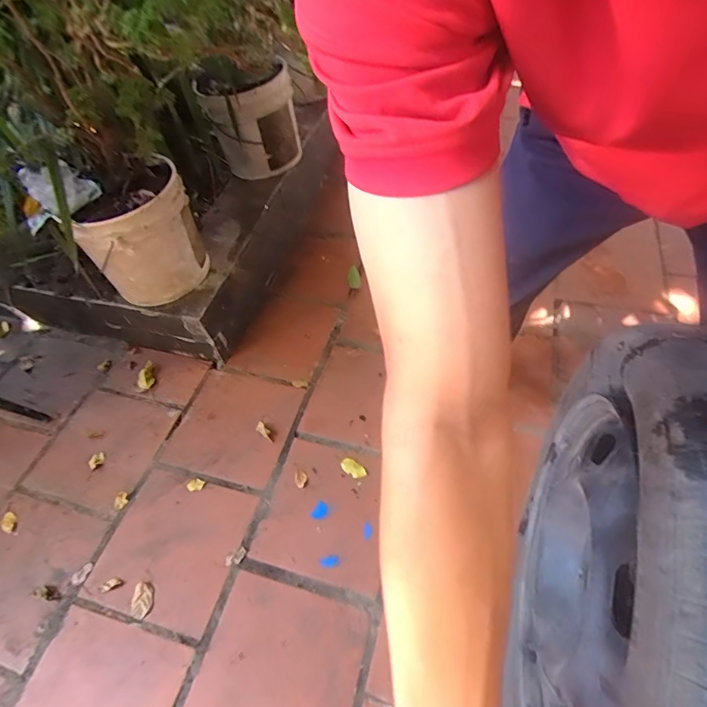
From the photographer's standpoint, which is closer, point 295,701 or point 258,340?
point 295,701

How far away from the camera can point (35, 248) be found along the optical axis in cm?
139.0

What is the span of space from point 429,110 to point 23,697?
118.9cm

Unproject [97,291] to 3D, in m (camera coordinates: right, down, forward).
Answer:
(-0.706, -0.172, 1.221)

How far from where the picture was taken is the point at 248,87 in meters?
1.354

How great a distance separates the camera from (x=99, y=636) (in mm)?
885

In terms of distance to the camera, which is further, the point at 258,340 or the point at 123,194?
the point at 258,340

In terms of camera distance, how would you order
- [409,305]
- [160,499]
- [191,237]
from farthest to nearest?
[191,237]
[160,499]
[409,305]

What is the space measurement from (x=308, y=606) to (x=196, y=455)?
1.477 feet

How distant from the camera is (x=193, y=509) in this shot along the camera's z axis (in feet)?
3.398

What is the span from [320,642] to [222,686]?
7.61 inches

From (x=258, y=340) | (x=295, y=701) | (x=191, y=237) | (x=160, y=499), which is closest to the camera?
(x=295, y=701)

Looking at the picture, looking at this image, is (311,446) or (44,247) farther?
(44,247)

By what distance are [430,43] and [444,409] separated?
0.163m

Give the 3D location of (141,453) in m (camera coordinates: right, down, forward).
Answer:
(-0.542, 0.254, 1.131)

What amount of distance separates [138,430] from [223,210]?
2.480 feet

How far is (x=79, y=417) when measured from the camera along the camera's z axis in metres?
1.178

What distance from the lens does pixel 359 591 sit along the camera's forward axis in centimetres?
90.5

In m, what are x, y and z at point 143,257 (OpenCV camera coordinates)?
(-0.499, -0.228, 1.053)

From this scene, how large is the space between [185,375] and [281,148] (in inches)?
33.88

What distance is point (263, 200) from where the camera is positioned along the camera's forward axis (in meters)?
1.475

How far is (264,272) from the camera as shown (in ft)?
4.791

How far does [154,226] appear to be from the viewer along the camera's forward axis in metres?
1.027
